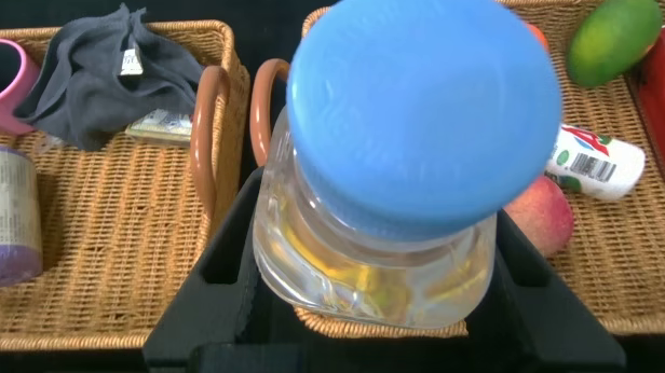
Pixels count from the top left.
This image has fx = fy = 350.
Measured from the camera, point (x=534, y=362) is 75 millimeters away.
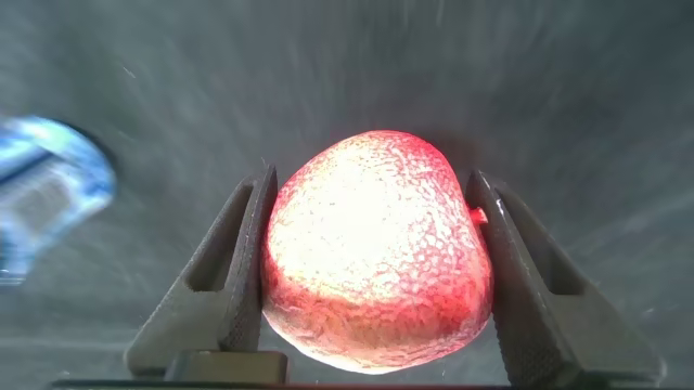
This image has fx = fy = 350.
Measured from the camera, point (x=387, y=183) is 90 millimeters away.
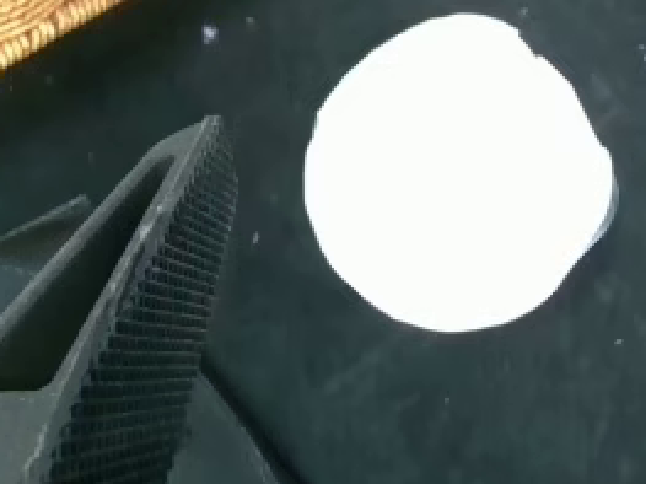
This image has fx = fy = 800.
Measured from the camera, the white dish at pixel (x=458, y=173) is 261 millimeters away.
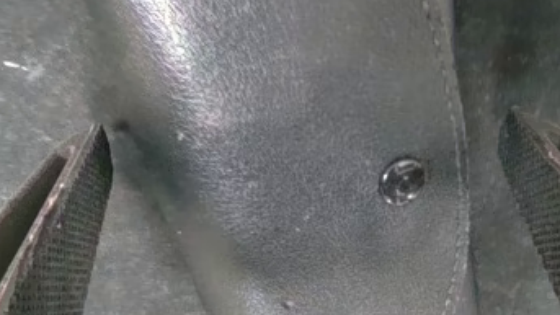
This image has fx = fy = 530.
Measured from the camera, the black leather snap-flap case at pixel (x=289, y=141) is 89 millimeters away.
